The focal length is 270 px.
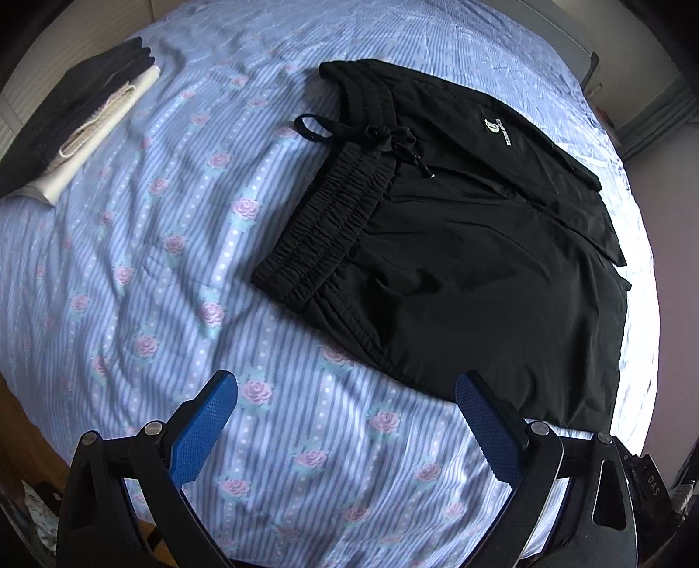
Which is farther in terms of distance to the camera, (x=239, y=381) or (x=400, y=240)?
(x=400, y=240)

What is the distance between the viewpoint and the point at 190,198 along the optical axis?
0.645ft

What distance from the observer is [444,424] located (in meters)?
0.20

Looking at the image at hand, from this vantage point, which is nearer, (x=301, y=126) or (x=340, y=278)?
(x=340, y=278)

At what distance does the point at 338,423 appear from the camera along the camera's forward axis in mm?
188

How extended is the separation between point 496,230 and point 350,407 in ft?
0.68

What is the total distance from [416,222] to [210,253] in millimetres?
169

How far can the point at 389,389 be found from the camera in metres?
0.20

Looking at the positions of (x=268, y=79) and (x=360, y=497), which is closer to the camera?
(x=360, y=497)

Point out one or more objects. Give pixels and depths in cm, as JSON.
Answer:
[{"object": "white logo", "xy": [496, 129], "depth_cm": 26.7}, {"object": "elastic waistband", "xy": [323, 227], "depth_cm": 20.1}]

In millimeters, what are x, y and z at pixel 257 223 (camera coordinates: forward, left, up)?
(203, 72, 59)

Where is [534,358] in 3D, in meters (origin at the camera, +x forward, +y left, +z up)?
(0.228, -0.197, -0.064)

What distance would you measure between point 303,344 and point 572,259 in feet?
1.06

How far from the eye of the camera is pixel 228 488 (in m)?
0.16

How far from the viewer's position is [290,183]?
0.697 feet

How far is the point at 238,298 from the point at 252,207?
7.6 cm

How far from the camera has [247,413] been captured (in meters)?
0.18

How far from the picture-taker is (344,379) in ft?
0.64
